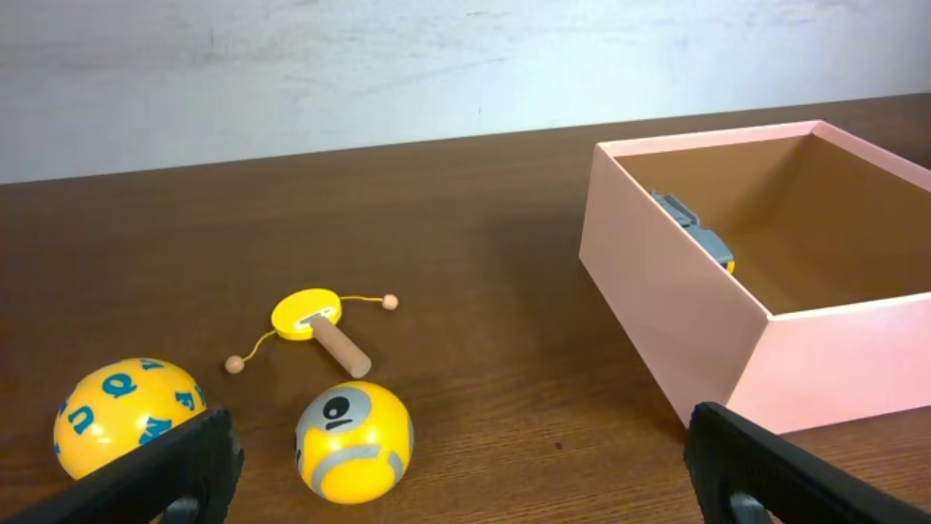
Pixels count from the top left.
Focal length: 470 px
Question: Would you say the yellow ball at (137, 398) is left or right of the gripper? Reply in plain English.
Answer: Left.

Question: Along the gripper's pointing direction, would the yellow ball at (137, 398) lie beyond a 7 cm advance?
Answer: yes

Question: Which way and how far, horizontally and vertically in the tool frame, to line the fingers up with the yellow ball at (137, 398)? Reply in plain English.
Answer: Go 15.7 cm to the left and 8.4 cm down.

